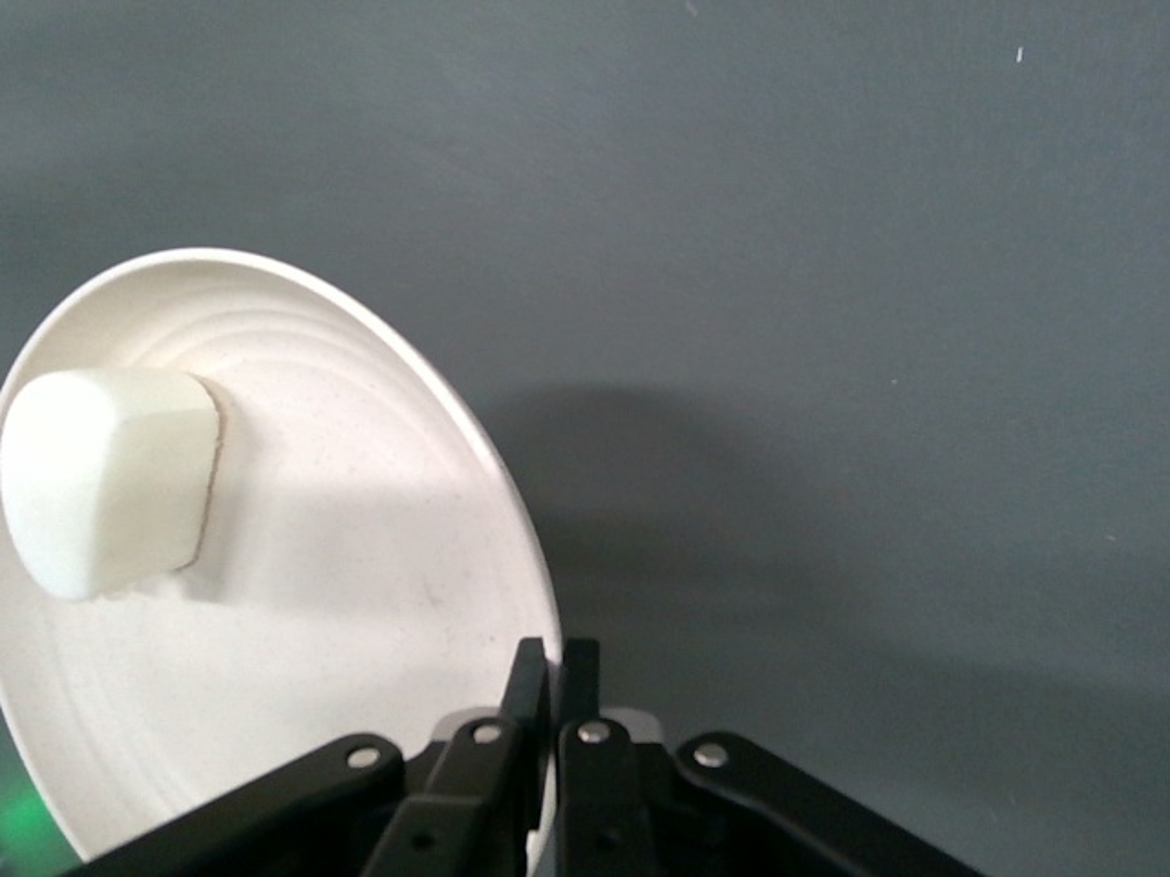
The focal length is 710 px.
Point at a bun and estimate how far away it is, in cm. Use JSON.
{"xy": [106, 481], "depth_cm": 16.9}
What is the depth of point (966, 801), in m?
0.27
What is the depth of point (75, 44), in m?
0.33
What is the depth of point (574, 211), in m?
0.28
